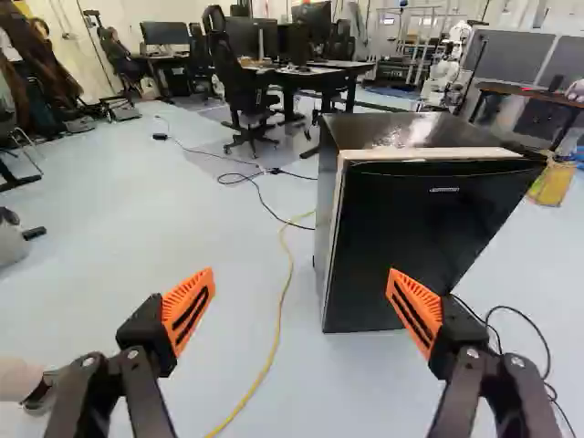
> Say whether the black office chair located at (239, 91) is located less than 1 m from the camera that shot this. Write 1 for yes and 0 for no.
0
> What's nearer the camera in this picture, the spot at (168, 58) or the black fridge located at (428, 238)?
That would be the black fridge located at (428, 238).
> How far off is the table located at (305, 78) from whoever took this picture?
Approximately 1.67 m.
